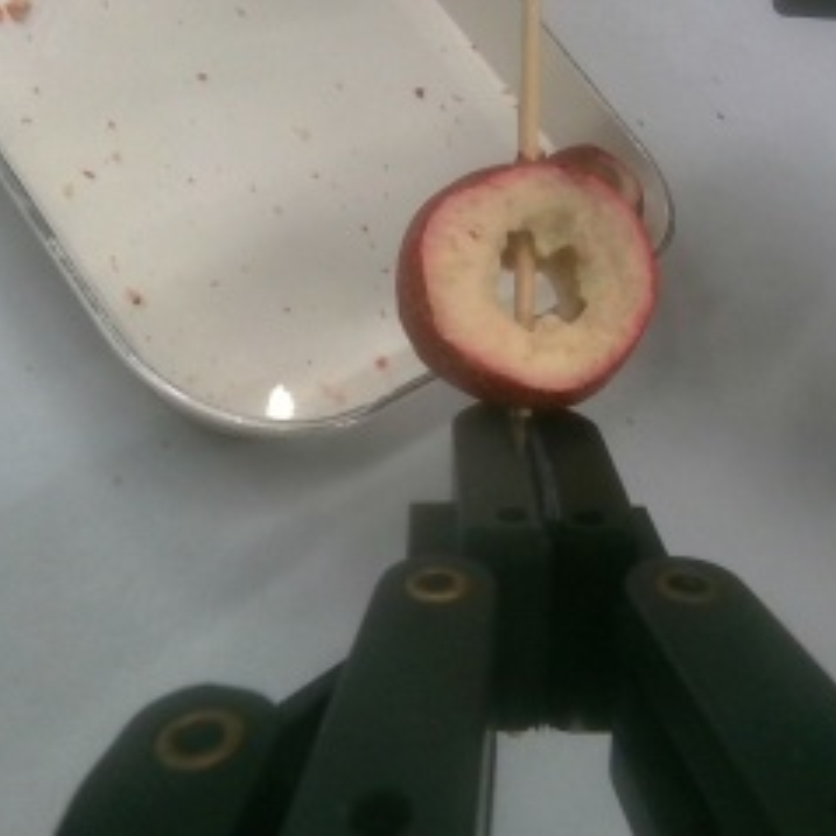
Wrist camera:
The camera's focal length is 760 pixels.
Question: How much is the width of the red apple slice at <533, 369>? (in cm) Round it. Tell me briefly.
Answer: It's about 3 centimetres across.

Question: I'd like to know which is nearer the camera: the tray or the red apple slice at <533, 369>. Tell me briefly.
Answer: Looks like the red apple slice.

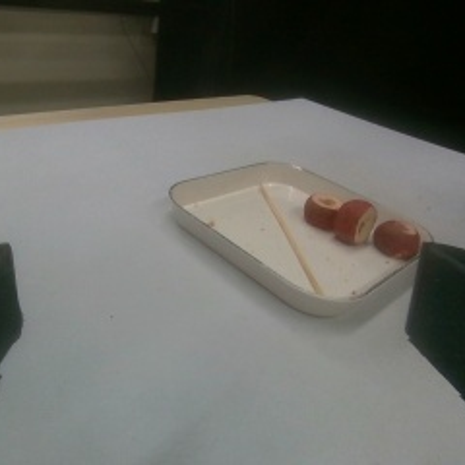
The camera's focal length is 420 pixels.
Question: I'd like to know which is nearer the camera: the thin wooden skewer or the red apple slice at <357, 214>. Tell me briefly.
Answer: Looks like the red apple slice.

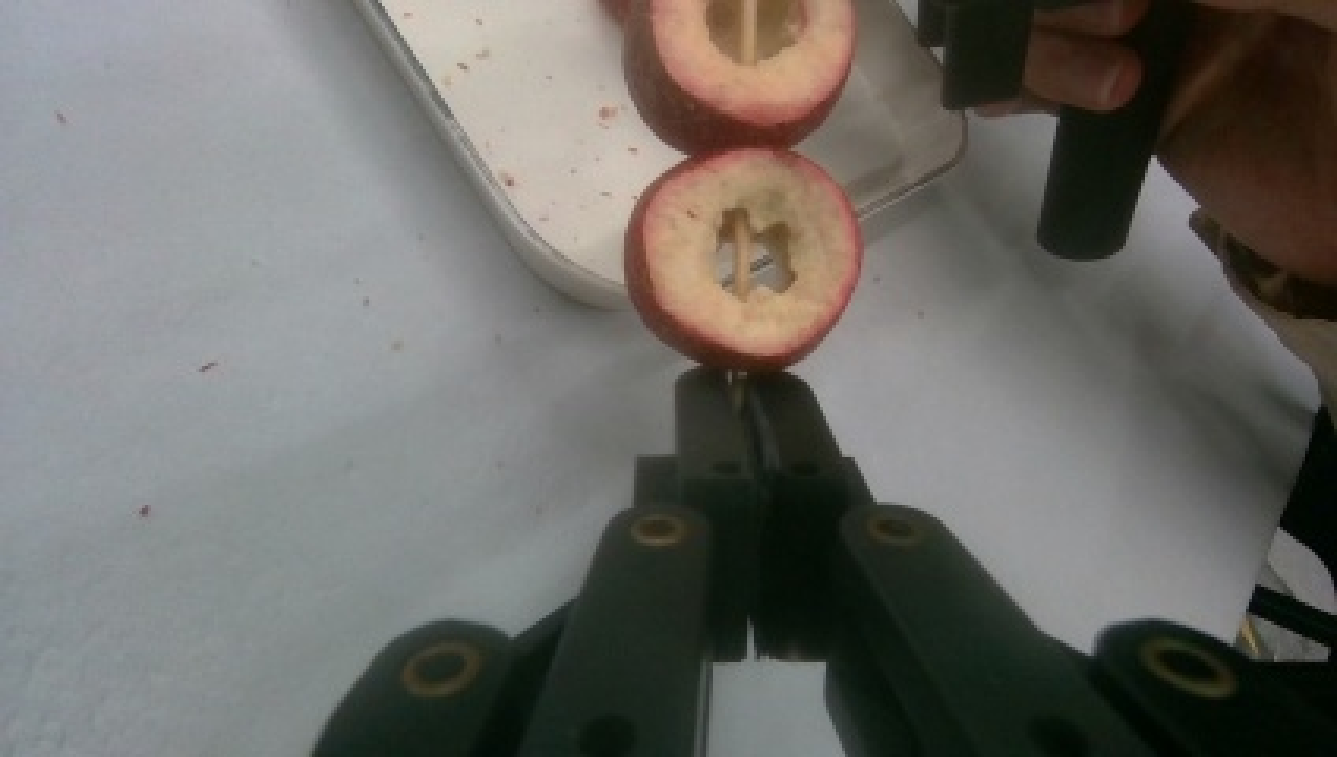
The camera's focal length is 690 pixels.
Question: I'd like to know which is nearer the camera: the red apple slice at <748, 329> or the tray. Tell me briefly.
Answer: Looks like the red apple slice.

